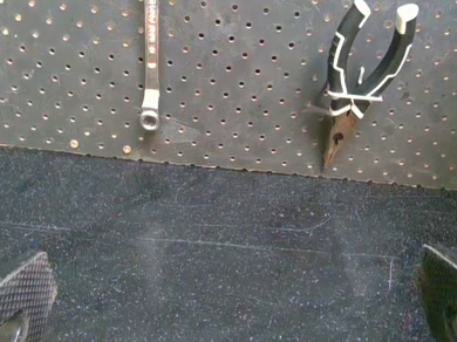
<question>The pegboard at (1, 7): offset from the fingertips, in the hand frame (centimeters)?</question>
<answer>The move is 20.3 centimetres to the left, 2.7 centimetres up and 24.3 centimetres forward.</answer>
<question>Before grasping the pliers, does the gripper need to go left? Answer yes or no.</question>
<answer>no</answer>
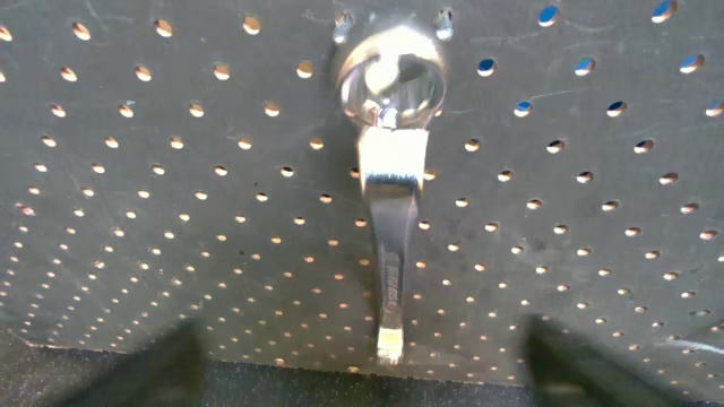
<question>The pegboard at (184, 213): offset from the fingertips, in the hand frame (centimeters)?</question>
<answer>The move is 7.7 centimetres to the left, 0.1 centimetres up and 6.4 centimetres forward.</answer>
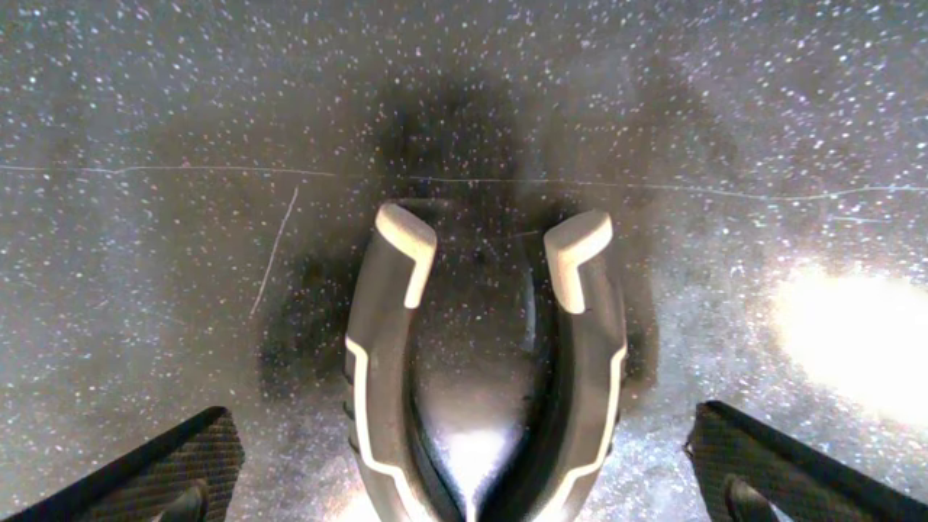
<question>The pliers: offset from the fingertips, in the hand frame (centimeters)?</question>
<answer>The move is 2.0 centimetres to the right, 1.2 centimetres down and 0.1 centimetres back.</answer>
